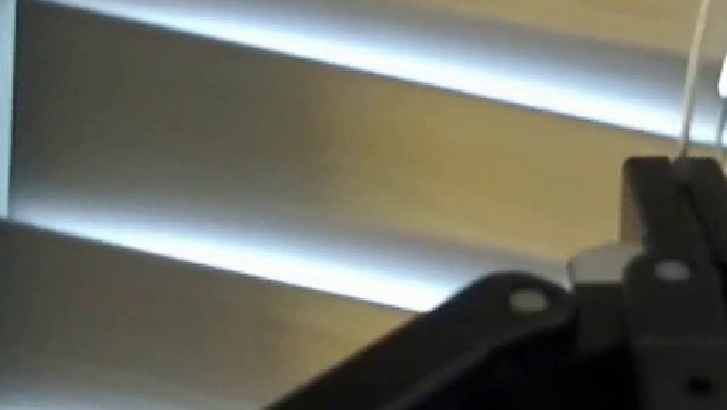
Input: For this image, is the spot at pixel (x=726, y=133) less than 46 centimetres away from the camera? Write 1 for yes and 0 for no.
Output: 1
Input: Tell me the distance between the camera and the spot at pixel (x=544, y=143). Give it in centimetres. Round it. Spell it out.
Output: Twenty centimetres.
Input: Given 50 centimetres, is the spot at pixel (x=362, y=259) nearer the camera than that? Write 1 for yes and 0 for no.
Output: 1
